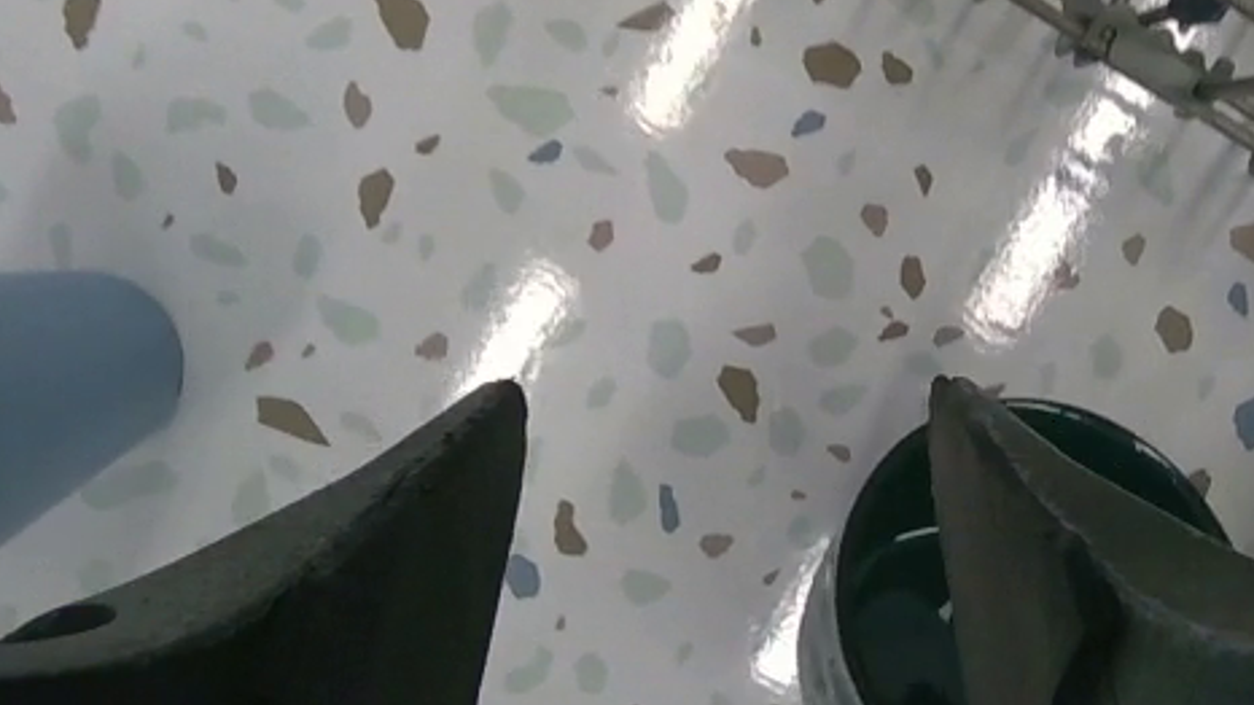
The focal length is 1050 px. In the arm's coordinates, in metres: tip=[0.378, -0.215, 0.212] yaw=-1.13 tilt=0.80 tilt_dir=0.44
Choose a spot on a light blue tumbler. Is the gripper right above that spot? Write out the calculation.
Light blue tumbler: at (44, 372)
Going straight down, the gripper lands at: (751, 266)
Offset right in the picture ~ -0.177 m
Offset up in the picture ~ -0.019 m
Picture right, in the arm's axes = (cos(yaw), sin(yaw)) = (cos(-1.13), sin(-1.13)) = (0.427, -0.904)
Picture up, in the arm's axes = (-sin(yaw), cos(yaw)) = (0.904, 0.427)
Move = offset right * picture right + offset up * picture up = -0.177 * (0.427, -0.904) + (-0.019) * (0.904, 0.427) = (-0.093, 0.152) m
Target = tip + move = (0.378, -0.215) + (-0.093, 0.152) = (0.285, -0.063) m
Length of the move = sqrt((-0.093)**2 + 0.152**2) = 0.178 m
Lined up (within 0.02 m)? 0.178 >= 0.02, so no
